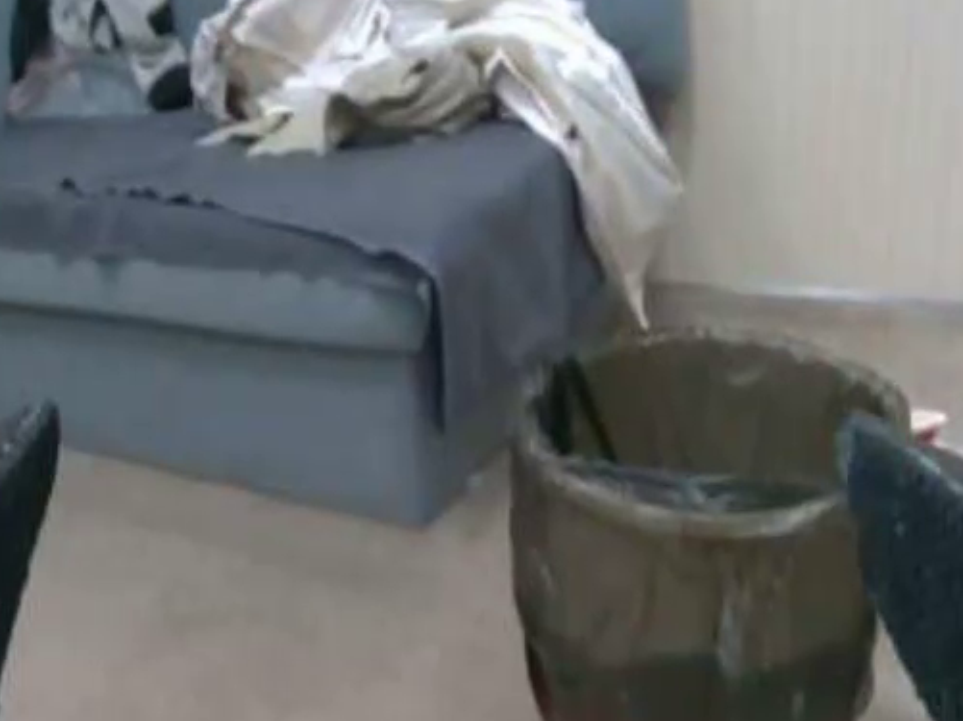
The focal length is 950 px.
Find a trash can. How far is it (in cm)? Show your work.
Position in the image: (689, 595)
Opposite edges: (515, 602), (871, 650)
Size in the image = sqrt((871 - 515)**2 + (650 - 602)**2) = 359 px
True size ~ 21.9 cm
Distance = focal length * true size / size in the image = 950 * 21.9 / 359 = 58.0 cm
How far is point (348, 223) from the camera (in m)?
1.020
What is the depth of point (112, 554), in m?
1.145
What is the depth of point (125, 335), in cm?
126.7
